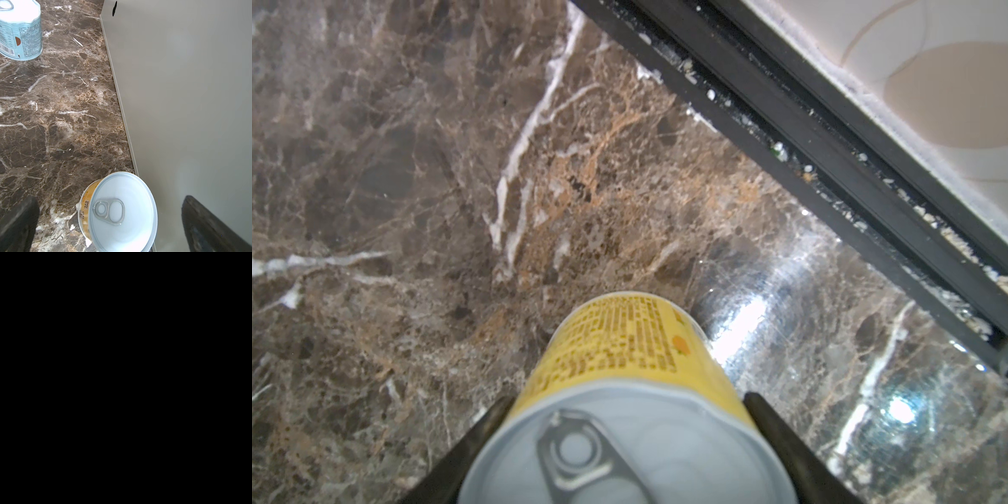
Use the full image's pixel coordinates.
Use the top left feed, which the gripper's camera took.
The gripper's vertical error to the pale blue can at (16, 34), expressed in its own frame, is 10.1cm up.
In the gripper's forward direction, the gap from the tips to the pale blue can at (16, 34) measures 17.7cm.
To line the gripper up with the pale blue can at (16, 34), it needs to move 12.9cm to the left.
